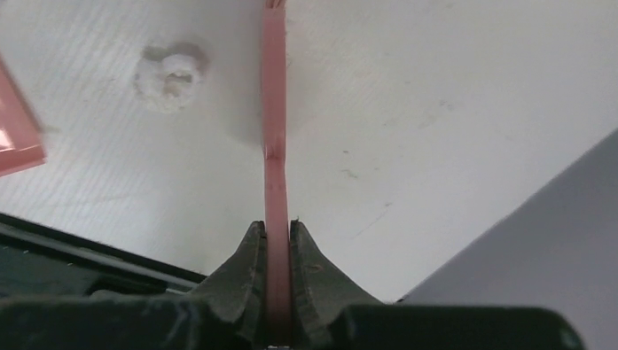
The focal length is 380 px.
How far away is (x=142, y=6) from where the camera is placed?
215 mm

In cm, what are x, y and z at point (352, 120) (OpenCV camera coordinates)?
(3.2, -4.3, 30.2)

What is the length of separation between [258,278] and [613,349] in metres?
0.477

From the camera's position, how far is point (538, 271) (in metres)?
0.470

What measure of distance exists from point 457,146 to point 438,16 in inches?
4.85

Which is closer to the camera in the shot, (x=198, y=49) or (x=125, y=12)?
(x=125, y=12)

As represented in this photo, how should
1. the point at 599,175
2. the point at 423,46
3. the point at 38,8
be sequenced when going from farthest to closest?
the point at 599,175
the point at 423,46
the point at 38,8

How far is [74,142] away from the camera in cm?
25.2

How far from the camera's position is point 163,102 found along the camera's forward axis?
252 mm

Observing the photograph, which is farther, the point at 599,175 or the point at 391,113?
the point at 599,175

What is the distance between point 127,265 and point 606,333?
488 millimetres

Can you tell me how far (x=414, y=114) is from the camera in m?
0.315

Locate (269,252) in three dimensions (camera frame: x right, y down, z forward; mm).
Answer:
(-12, 22, 107)

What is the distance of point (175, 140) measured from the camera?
0.271 metres

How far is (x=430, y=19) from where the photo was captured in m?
0.269

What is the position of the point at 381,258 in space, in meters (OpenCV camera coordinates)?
(0.077, 0.090, 0.420)

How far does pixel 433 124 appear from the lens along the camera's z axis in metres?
0.327

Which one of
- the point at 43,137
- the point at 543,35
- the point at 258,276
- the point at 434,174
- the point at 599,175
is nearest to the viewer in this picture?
the point at 258,276

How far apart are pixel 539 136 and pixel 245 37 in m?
0.288

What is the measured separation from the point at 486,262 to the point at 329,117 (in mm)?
343

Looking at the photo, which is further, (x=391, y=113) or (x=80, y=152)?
(x=391, y=113)

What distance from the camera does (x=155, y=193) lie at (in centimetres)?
29.4

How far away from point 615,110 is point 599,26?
104 millimetres
